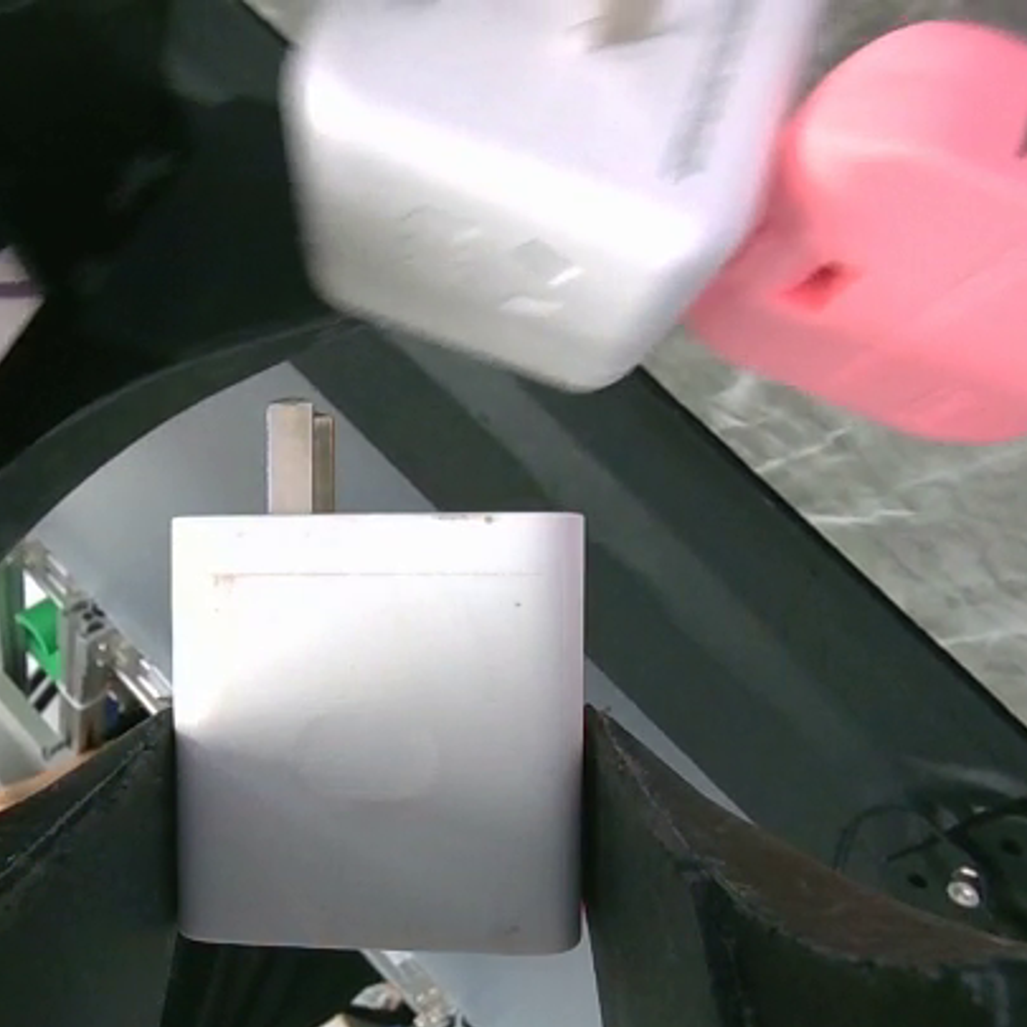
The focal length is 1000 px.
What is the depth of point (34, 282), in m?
0.17
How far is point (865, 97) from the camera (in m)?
0.11
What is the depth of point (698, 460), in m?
0.32
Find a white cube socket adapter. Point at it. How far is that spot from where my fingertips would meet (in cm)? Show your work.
Where the fingertips would meet: at (383, 727), depth: about 14.9 cm
White cube socket adapter: at (528, 176), depth: about 11.2 cm
Forward = object depth - fingertip depth = 11.2 - 14.9 = -3.7 cm
Right of the fingertips: about 1.8 cm
Down from the fingertips: about -6.7 cm
Total distance = sqrt(forward^2 + right^2 + down^2) = sqrt((-3.7)^2 + 1.8^2 + (-6.7)^2) = 7.9 cm
